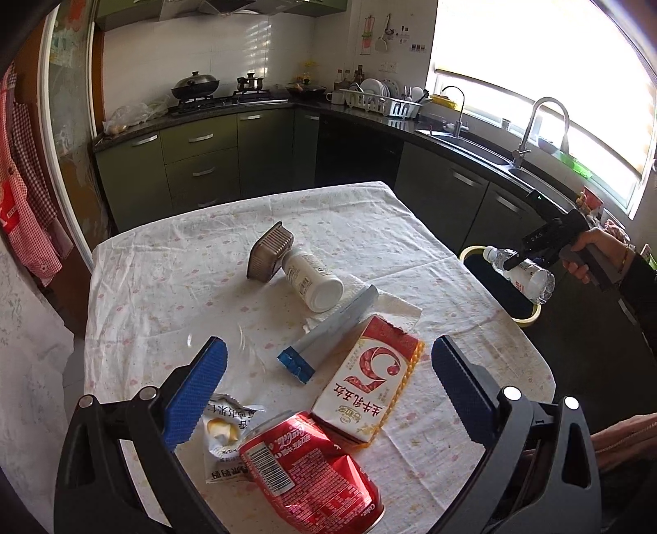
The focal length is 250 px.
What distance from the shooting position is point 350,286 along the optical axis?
31.1 centimetres

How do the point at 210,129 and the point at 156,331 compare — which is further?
the point at 210,129

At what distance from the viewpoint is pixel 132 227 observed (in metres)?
1.196

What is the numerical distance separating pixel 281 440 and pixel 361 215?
1.369ft

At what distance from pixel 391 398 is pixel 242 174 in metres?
1.599

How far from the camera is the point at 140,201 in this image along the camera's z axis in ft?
3.754

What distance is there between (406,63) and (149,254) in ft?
5.712

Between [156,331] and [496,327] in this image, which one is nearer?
[156,331]

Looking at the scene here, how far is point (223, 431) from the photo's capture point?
16.6cm

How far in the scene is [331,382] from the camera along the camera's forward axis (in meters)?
0.188

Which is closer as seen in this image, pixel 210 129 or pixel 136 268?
pixel 136 268

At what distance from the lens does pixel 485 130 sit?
102.1 centimetres

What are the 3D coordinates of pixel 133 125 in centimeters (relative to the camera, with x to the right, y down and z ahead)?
(-117.8, -89.3, 100.8)

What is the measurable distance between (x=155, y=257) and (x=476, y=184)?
94.6 cm

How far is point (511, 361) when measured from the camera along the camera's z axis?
261 mm

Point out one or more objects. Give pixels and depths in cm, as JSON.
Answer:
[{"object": "brown ribbed tub", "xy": [269, 257], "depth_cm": 29.2}, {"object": "blue-ended packet", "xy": [325, 335], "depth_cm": 24.6}, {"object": "paper napkin", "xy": [390, 310], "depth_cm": 26.7}, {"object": "white pill bottle", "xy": [314, 279], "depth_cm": 27.3}, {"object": "cloth-covered table", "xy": [173, 255], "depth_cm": 34.7}, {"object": "red-and-white milk carton", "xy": [370, 382], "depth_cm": 19.2}]

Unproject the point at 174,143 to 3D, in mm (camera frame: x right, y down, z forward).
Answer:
(-840, -704, 1088)

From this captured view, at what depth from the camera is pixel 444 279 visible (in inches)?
14.48
